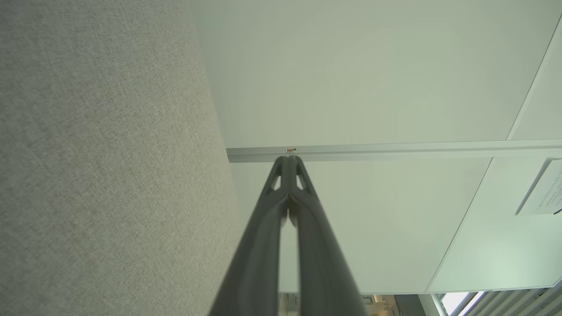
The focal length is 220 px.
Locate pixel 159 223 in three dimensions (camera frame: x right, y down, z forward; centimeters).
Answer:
(-12.7, 7.7, 22.1)

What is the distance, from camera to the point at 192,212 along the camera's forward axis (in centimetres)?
28.6

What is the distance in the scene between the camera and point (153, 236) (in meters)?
0.212

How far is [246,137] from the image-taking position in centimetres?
76.5

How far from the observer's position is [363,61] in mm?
611

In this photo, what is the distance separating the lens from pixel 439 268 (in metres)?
1.057

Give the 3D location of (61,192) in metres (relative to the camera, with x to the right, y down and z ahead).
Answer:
(-0.141, 0.028, 0.130)

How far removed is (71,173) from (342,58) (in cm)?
63.7

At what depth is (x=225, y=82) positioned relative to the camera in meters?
0.668

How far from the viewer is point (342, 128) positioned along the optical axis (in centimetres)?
72.9

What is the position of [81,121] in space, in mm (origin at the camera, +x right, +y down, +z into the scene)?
(-140, -20, 145)

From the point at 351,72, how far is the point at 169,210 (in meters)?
0.595

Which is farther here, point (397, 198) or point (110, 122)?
point (397, 198)

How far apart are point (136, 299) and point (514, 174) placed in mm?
1175

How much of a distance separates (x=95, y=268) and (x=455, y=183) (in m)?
1.070

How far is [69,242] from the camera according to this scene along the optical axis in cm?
13.4

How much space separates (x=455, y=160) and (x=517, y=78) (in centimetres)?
31.2

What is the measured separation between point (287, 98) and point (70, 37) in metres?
0.580

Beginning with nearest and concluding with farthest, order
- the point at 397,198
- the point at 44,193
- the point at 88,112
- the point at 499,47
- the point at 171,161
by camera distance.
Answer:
1. the point at 44,193
2. the point at 88,112
3. the point at 171,161
4. the point at 499,47
5. the point at 397,198

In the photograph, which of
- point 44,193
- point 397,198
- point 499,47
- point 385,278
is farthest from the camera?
point 385,278

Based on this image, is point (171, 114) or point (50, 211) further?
point (171, 114)

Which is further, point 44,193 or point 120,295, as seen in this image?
point 120,295

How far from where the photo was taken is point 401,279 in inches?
44.37
